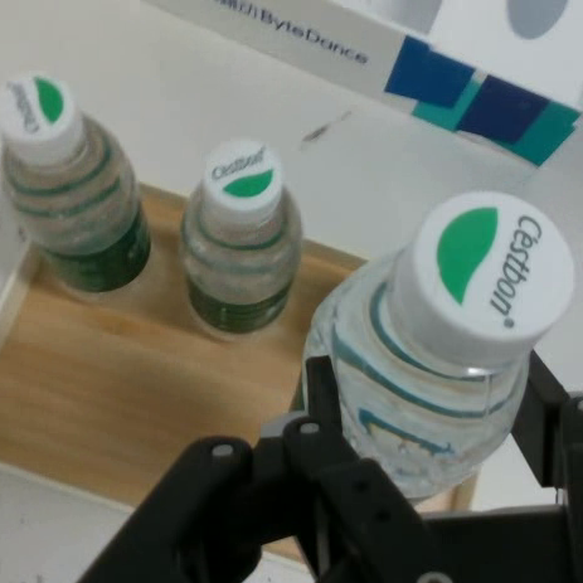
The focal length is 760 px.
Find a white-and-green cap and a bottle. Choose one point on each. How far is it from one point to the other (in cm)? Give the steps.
White-and-green cap: at (39, 116), depth ~ 30.0 cm
Bottle: at (241, 227), depth ~ 31.9 cm
Offset in the image plane ~ 8.7 cm
Depth offset = 31.9 - 30.0 = 1.9 cm
Distance = sqrt(offset in the image plane**2 + depth offset**2) = sqrt(8.7**2 + 1.9**2) = 8.9 cm
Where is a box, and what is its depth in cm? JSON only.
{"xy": [506, 72], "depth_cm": 47.1}
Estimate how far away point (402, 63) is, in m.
0.491
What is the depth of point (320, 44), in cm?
50.6
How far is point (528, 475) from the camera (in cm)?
48.7
